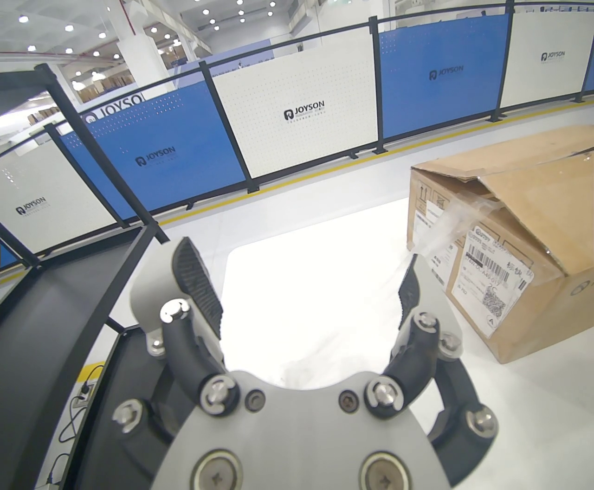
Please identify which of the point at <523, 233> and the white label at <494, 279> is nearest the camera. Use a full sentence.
Between the point at <523, 233> and the white label at <494, 279>, the one that comes first in depth is the point at <523, 233>.
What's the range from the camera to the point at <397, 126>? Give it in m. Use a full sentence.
The z-distance from the camera to the point at <397, 126> is 2.359 m.
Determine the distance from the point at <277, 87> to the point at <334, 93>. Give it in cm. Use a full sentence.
As the crow flies, the point at <277, 87> to the point at <334, 93> is 54.1 cm.
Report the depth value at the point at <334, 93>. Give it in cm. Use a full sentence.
Relative to the camera, the point at <334, 93> sits at a depth of 206.5 cm.
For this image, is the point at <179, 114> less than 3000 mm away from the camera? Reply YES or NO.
YES.
